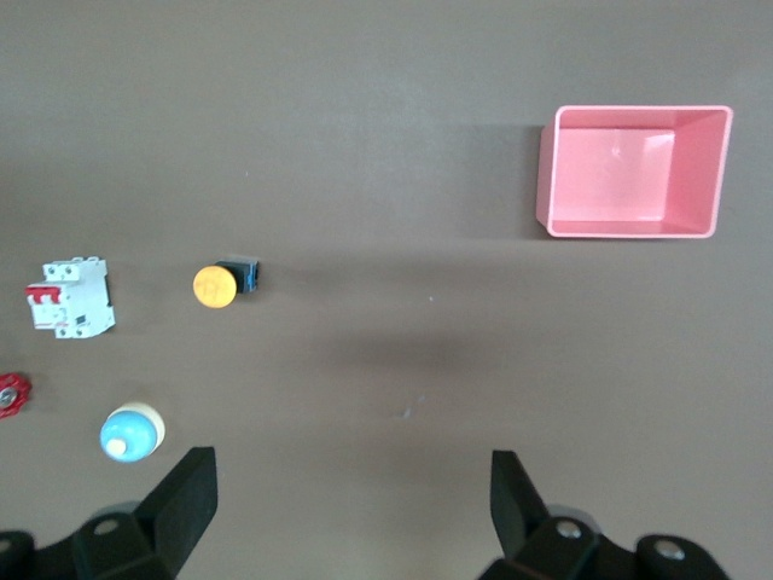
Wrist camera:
Which half of a non-mirrored copy of this photo contains the yellow cap located at (213, 283), right or left? Answer: Left.
Turning the photo upside down by spinning it 180 degrees, on which side would the pink box located at (626, 172) appear, left or right? Answer: Left.
